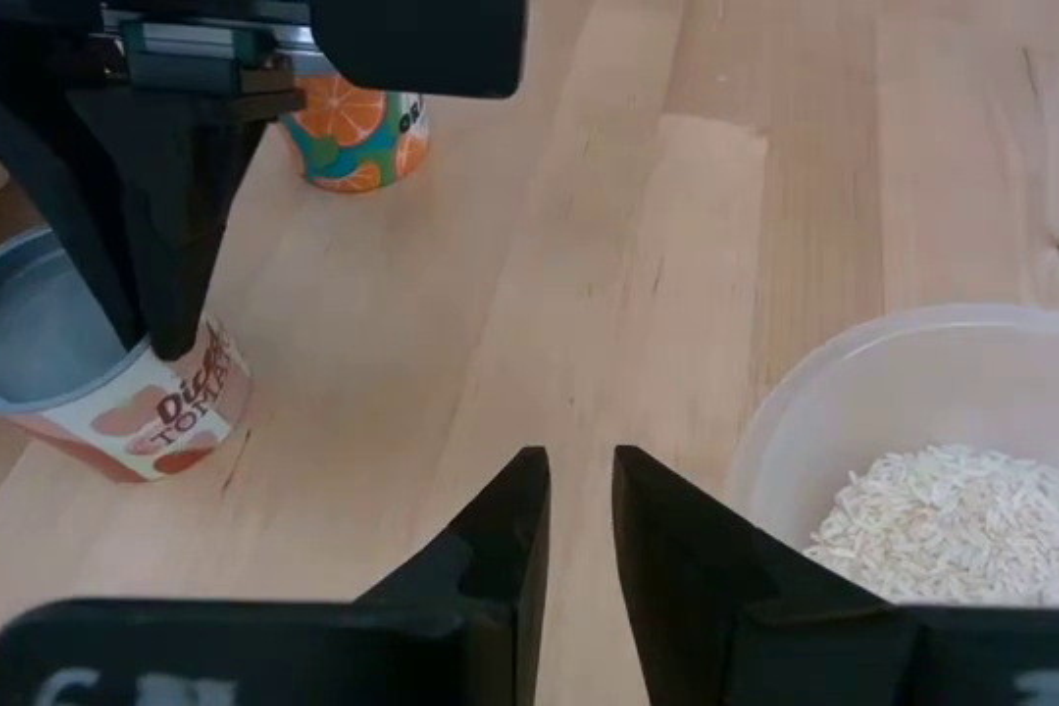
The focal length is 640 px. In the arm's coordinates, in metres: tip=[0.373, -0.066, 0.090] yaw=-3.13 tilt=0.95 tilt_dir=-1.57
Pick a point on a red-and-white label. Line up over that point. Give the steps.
Red-and-white label: pixel (155, 416)
Spot straight below the gripper: (550, 601)
Offset right in the image ~ -0.115 m
Offset up in the image ~ 0.044 m
Image right, in the arm's axes = (cos(yaw), sin(yaw)) = (cos(-3.13), sin(-3.13)) = (-1.000, -0.012)
Image up, in the arm's axes = (-sin(yaw), cos(yaw)) = (0.012, -1.000)
Move = offset right * image right + offset up * image up = -0.115 * (-1.000, -0.012) + 0.044 * (0.012, -1.000) = (0.116, -0.043) m
Target = tip + move = (0.373, -0.066) + (0.116, -0.043) = (0.489, -0.109) m
Distance to move = sqrt(0.116**2 + (-0.043)**2) = 0.124 m
Lined up before the move (within 0.02 m)? 0.124 >= 0.02, so no
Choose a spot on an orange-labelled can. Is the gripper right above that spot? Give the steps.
Orange-labelled can: pixel (355, 144)
Spot straight below the gripper: (550, 601)
Offset right in the image ~ -0.073 m
Offset up in the image ~ 0.165 m
Image right, in the arm's axes = (cos(yaw), sin(yaw)) = (cos(-3.13), sin(-3.13)) = (-1.000, -0.012)
Image up, in the arm's axes = (-sin(yaw), cos(yaw)) = (0.012, -1.000)
Move = offset right * image right + offset up * image up = -0.073 * (-1.000, -0.012) + 0.165 * (0.012, -1.000) = (0.075, -0.164) m
Target = tip + move = (0.373, -0.066) + (0.075, -0.164) = (0.448, -0.230) m
Distance to move = sqrt(0.075**2 + (-0.164)**2) = 0.180 m
Lined up (within 0.02 m)? 0.180 >= 0.02, so no
